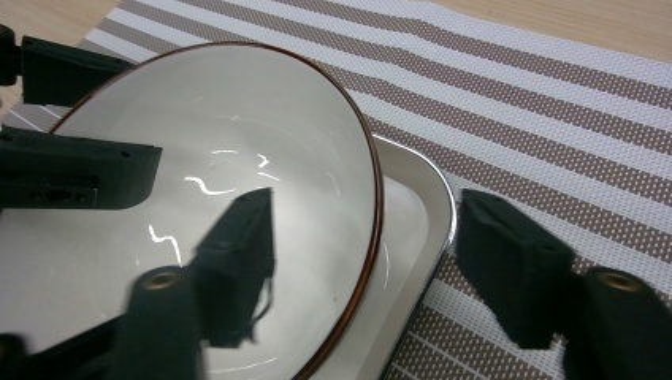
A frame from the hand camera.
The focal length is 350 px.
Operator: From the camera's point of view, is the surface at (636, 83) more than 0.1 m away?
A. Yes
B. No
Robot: A. Yes
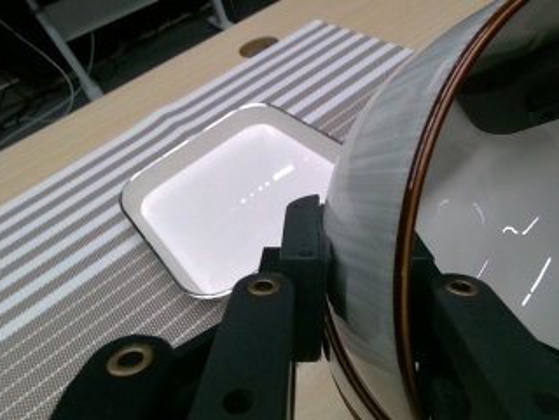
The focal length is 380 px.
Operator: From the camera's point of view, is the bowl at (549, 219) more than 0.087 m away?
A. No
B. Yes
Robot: B. Yes
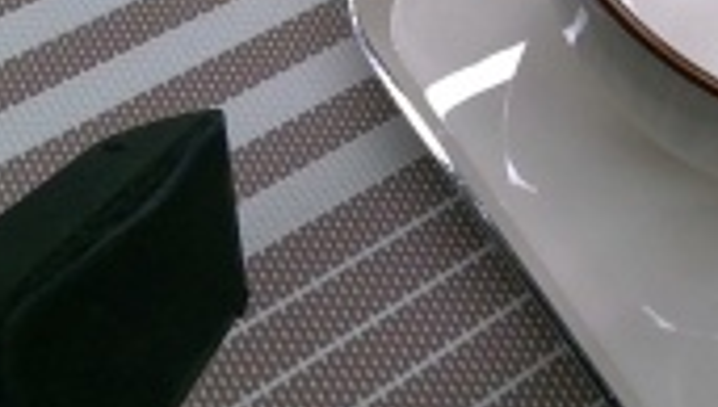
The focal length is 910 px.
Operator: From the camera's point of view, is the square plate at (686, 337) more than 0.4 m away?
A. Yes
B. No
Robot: B. No
